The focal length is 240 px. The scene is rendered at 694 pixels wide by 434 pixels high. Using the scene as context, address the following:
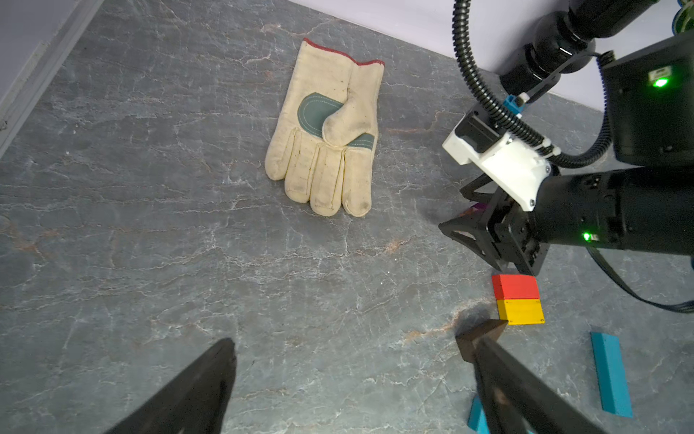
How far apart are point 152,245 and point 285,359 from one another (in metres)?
0.174

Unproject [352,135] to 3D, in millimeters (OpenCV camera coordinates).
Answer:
(4, -98, 327)

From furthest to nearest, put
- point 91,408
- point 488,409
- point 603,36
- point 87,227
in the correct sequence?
point 603,36 > point 87,227 > point 91,408 > point 488,409

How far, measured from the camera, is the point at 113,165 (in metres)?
0.262

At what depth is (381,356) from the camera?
0.270 meters

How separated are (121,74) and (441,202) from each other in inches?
17.23

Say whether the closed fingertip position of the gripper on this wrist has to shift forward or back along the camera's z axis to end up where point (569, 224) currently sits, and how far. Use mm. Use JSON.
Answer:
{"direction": "forward", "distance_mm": 87}

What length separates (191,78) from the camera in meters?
0.316

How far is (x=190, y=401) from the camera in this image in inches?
2.78

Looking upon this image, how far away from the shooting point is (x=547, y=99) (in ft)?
1.652

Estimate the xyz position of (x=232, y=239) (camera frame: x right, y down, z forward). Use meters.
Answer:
(-0.130, 0.026, 0.269)

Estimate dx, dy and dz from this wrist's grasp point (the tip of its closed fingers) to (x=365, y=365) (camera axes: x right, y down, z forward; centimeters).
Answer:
(1.6, 10.2, 16.8)

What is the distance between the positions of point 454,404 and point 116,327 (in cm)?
35.0

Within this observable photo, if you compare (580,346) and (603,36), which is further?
(603,36)

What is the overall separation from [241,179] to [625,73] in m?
0.322

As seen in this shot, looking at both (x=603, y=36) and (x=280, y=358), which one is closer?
(x=280, y=358)

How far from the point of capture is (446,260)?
32.8 cm

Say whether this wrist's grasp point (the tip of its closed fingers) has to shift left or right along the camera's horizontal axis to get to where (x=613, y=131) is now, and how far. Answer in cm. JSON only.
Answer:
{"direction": "right", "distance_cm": 15.7}

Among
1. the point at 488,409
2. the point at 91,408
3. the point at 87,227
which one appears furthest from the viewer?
the point at 87,227

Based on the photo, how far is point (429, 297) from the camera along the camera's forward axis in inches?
12.03

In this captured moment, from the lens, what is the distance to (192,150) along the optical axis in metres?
0.288

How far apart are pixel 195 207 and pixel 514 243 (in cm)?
32.0

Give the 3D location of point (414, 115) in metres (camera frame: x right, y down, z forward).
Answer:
(0.105, -0.150, 0.395)

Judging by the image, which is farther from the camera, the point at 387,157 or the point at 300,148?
the point at 387,157

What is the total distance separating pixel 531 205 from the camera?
0.659 feet

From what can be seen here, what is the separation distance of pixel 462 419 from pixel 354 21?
0.570 meters

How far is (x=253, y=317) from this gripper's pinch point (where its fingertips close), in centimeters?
19.2
